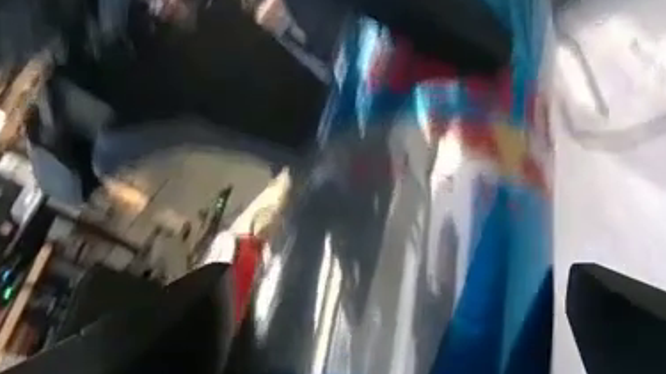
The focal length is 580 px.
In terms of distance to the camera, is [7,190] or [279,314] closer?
[279,314]

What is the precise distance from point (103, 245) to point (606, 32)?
4.74m

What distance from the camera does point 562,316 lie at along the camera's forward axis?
1.007 feet

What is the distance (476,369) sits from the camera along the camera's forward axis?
0.08 m

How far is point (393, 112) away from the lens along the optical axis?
0.325 feet

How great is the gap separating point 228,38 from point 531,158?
0.09 m

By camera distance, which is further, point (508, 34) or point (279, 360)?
point (508, 34)

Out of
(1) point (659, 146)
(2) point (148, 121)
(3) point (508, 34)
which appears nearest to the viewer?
(3) point (508, 34)

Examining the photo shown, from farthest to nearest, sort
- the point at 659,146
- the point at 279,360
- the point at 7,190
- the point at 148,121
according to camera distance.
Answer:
the point at 7,190
the point at 659,146
the point at 148,121
the point at 279,360

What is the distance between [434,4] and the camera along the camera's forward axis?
9.6 centimetres

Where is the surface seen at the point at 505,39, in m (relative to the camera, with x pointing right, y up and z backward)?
(0.031, 0.026, -0.101)

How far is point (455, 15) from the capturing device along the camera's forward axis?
97 millimetres

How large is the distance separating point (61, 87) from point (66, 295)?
4061mm

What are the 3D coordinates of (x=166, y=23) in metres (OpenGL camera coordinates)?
(-0.043, 0.042, -0.150)

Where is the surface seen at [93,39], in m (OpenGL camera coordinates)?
(-0.057, 0.035, -0.139)

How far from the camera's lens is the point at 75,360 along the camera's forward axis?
0.225 feet

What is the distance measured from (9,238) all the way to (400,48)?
4.52m

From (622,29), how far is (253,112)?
33.5 cm

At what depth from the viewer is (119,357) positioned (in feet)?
0.23

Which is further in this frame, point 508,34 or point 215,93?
point 215,93

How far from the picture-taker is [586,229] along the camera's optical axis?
0.32m

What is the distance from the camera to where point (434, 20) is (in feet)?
0.32
